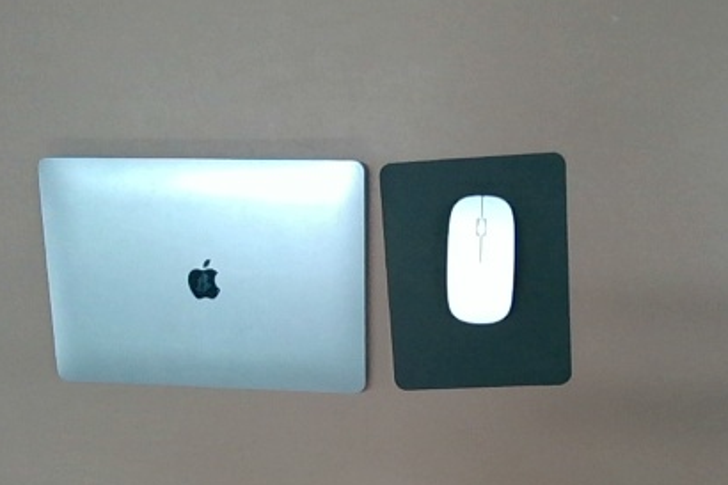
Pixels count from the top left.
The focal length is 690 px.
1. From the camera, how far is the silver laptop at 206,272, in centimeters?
63.3
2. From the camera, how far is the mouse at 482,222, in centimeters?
59.6
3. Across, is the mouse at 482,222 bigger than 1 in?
yes
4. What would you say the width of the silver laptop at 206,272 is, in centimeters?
20.8
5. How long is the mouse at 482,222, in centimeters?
11.4
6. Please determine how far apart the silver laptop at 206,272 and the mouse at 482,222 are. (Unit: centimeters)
25.7
